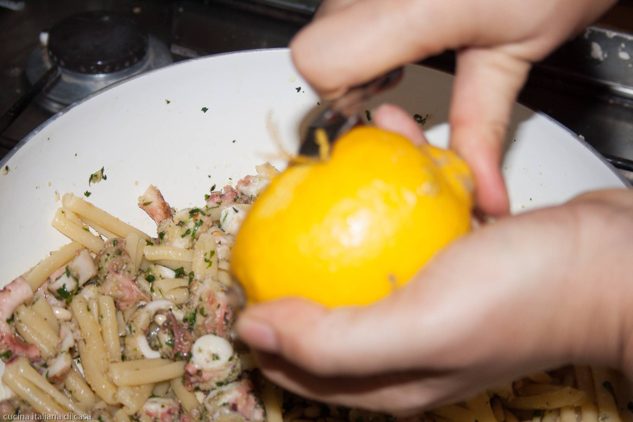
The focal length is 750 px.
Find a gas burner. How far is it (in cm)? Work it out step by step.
Location: (92, 55)
Edges: (26, 74), (157, 39)
Apparent size = √((157 − 26)² + (74 − 39)²) = 136 px
Real size ≈ 8.0 cm
Depth = focal length × real size / apparent size = 750 × 8.0 / 136 = 44.1 cm
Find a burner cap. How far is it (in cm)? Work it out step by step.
Location: (96, 42)
Edges: (48, 44), (147, 41)
Apparent size = √((147 − 48)² + (44 − 41)²) = 99 px
Real size ≈ 5.9 cm
Depth = focal length × real size / apparent size = 750 × 5.9 / 99 = 44.7 cm
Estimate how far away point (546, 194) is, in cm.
37.1
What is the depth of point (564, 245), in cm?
23.0
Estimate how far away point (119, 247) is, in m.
0.356
